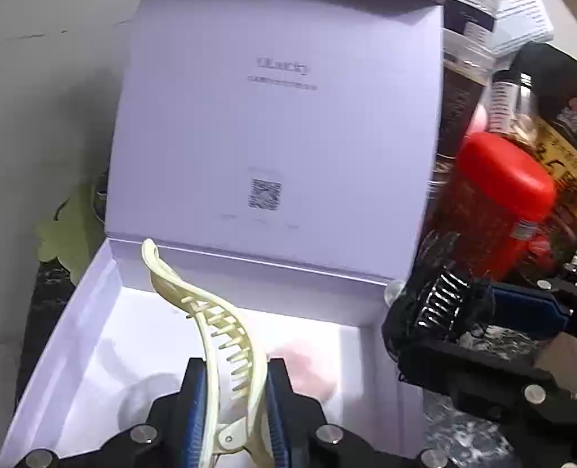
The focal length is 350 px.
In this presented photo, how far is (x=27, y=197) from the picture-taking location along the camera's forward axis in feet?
1.12

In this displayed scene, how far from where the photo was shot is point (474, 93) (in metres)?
0.23

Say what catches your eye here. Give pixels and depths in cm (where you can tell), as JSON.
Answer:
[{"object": "box", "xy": [62, 342], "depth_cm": 17.2}, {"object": "cream clip", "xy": [226, 365]}]

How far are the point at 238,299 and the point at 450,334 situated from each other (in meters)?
0.18

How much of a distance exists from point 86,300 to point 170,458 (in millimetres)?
175

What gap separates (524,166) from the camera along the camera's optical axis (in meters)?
0.25

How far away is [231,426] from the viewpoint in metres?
0.10

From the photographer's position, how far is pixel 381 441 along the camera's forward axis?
0.656 feet

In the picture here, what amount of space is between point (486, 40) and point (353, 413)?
353 millimetres

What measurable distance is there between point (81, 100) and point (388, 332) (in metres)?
0.36

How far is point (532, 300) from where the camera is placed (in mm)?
112

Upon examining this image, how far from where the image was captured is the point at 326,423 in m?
0.08

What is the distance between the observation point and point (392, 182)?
232 mm

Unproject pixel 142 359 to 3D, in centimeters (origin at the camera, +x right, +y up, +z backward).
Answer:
(-10.4, -9.0, -22.1)

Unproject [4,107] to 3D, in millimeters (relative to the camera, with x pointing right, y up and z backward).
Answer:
(-299, 153, -264)

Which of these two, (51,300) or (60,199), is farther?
(60,199)

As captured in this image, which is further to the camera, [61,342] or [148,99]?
[148,99]

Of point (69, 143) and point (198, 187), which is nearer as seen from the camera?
point (198, 187)
